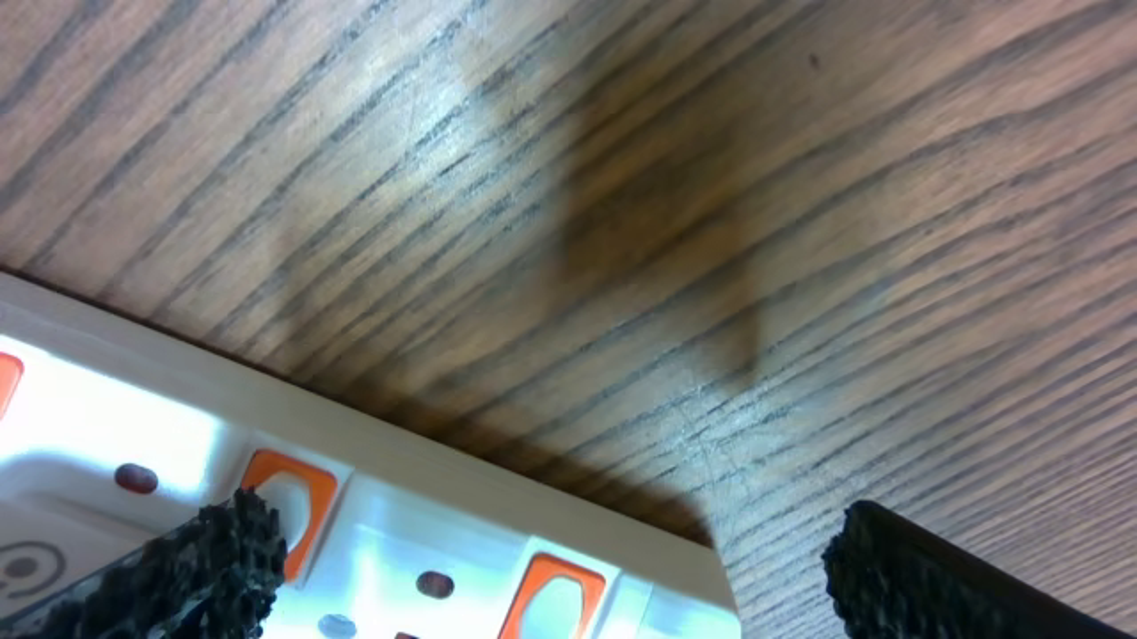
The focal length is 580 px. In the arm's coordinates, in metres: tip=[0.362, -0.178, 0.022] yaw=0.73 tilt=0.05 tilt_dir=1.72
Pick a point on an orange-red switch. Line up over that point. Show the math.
Orange-red switch: pixel (274, 471)
Spot straight below the gripper: (559, 435)
Offset right in the picture ≈ -0.049 m
Offset up in the picture ≈ 0.005 m (measured in the arm's xy plane; from this camera angle, the point appears below the landing spot)
Picture right, in the arm's axes = (cos(yaw), sin(yaw)) = (cos(0.73), sin(0.73)) = (0.745, 0.667)
Picture up, in the arm's axes = (-sin(yaw), cos(yaw)) = (-0.667, 0.745)
Move = offset right × picture right + offset up × picture up = -0.049 × (0.745, 0.667) + 0.005 × (-0.667, 0.745) = (-0.040, -0.029) m
Goal = tip + move = (0.362, -0.178) + (-0.040, -0.029) = (0.322, -0.207) m
Distance to move = √((-0.040)² + (-0.029)²) = 0.049 m
Lined up to begin with (within 0.02 m)? 0.049 ≥ 0.02, so no
